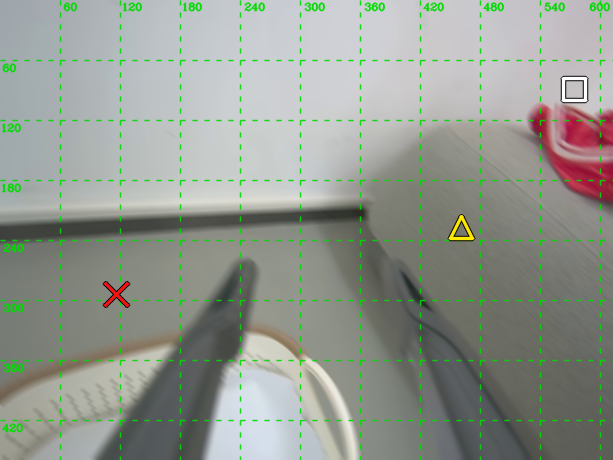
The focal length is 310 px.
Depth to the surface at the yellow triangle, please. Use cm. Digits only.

42.7

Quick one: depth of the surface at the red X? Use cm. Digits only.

47.2

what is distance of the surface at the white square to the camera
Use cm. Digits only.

75.4

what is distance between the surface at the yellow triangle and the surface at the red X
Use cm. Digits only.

51.7

